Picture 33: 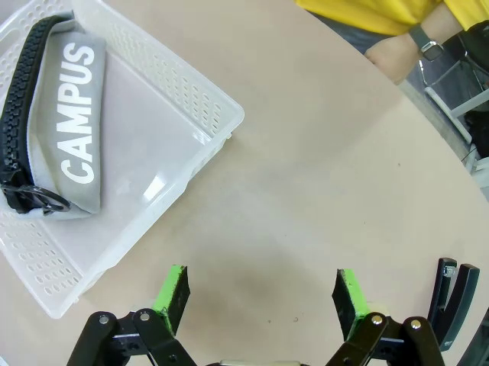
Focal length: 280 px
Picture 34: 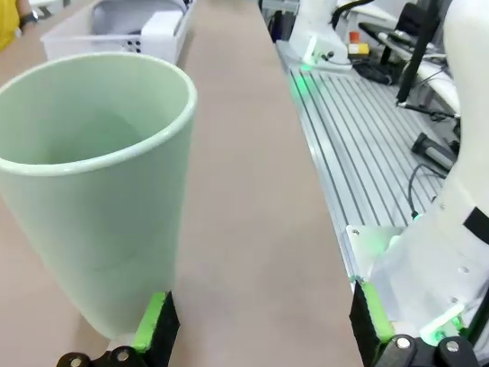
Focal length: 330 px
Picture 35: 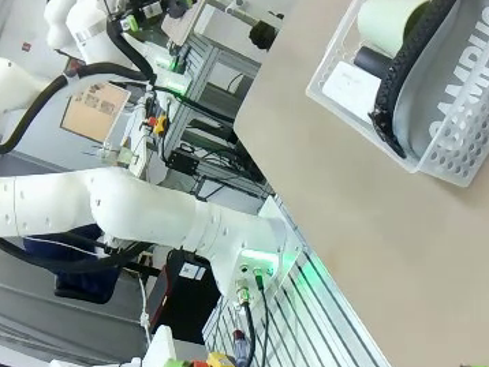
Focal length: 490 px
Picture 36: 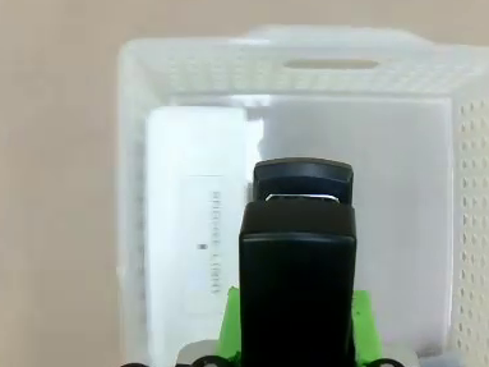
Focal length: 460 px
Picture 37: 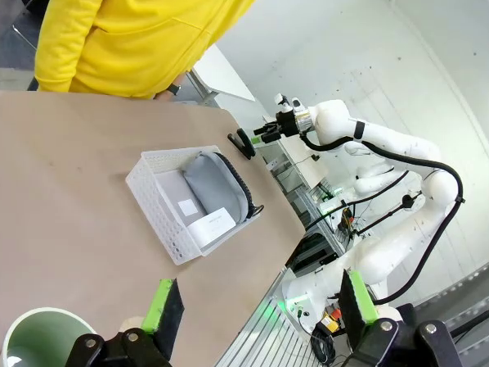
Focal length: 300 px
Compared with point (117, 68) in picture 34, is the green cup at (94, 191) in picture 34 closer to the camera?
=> Yep.
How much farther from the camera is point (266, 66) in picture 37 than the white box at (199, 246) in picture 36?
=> 3223 mm.
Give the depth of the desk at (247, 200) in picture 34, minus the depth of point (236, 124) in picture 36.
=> 86 mm.
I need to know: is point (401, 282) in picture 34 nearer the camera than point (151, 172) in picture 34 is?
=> Nope.
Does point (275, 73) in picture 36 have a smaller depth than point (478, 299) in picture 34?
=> Yep.
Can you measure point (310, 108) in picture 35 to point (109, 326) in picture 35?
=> Approximately 3134 mm.
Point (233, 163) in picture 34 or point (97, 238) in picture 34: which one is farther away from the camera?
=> Point (233, 163) in picture 34.
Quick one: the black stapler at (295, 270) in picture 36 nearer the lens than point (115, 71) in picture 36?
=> Yep.
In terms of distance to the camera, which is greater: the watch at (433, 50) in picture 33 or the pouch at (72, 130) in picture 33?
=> The watch.
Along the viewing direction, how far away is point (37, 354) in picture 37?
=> Approximately 227 mm.
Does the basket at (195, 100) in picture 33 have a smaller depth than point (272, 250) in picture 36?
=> Nope.
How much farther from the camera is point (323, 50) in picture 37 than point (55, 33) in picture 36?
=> 2930 mm.
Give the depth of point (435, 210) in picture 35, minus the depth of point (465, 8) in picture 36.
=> 174 mm.
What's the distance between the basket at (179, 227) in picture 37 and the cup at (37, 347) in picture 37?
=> Approximately 306 mm.
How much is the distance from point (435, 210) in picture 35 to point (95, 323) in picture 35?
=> Approximately 3380 mm.
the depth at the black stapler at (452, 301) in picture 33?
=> Approximately 243 mm.
